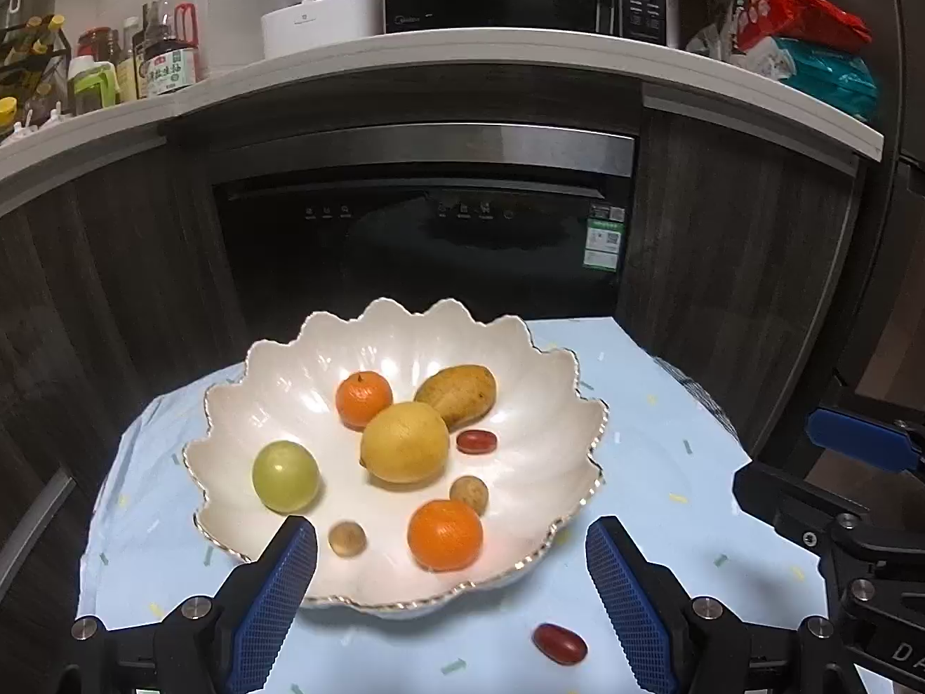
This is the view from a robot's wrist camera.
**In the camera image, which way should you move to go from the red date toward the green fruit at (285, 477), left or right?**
Left

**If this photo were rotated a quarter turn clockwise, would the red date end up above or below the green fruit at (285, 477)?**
Below

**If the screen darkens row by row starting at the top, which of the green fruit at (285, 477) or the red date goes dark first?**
The green fruit

